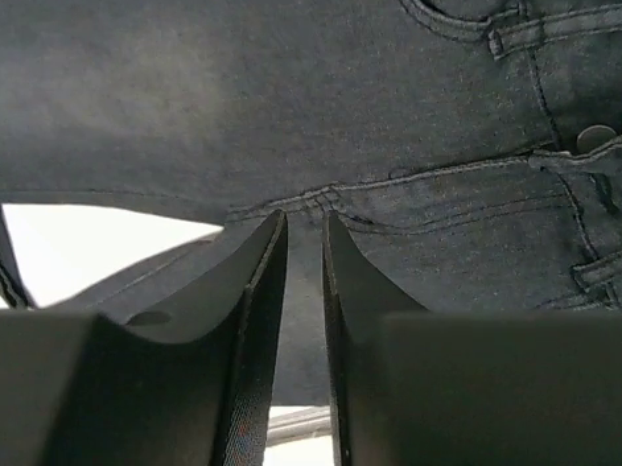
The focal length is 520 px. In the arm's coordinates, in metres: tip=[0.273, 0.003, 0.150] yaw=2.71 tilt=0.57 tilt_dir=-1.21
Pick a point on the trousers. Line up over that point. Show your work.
Trousers: at (234, 87)
Going straight down, the gripper lands at: (429, 74)
Gap right in the image: about -0.117 m
Gap up in the image: about -0.025 m
Image right, in the arm's axes = (cos(yaw), sin(yaw)) = (cos(2.71), sin(2.71)) = (-0.908, 0.418)
Image up, in the arm's axes = (-sin(yaw), cos(yaw)) = (-0.418, -0.908)
Move = gap right * image right + gap up * image up = -0.117 * (-0.908, 0.418) + (-0.025) * (-0.418, -0.908) = (0.117, -0.026) m
Goal = tip + move = (0.273, 0.003) + (0.117, -0.026) = (0.390, -0.023) m
Length of the move = sqrt(0.117^2 + (-0.026)^2) = 0.120 m
Lined up before the move (within 0.02 m)? 0.120 >= 0.02, so no
